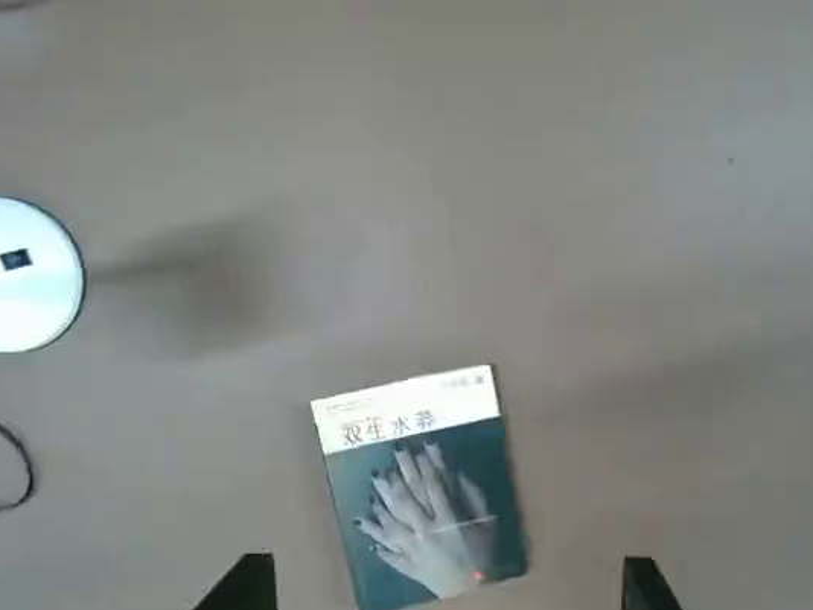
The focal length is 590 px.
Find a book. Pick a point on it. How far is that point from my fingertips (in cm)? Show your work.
Where the fingertips would meet: pixel (452, 565), depth: about 15.6 cm
Book: pixel (414, 449), depth: about 54.2 cm
Forward = object depth - fingertip depth = 54.2 - 15.6 = 38.6 cm
Right of the fingertips: about -5.5 cm
Down from the fingertips: about 1.9 cm
Straight-line distance = sqrt(forward^2 + right^2 + down^2) = sqrt(38.6^2 + (-5.5)^2 + 1.9^2) = 39.0 cm
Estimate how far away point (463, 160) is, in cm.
52.9
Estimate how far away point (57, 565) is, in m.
0.575
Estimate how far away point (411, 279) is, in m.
0.544
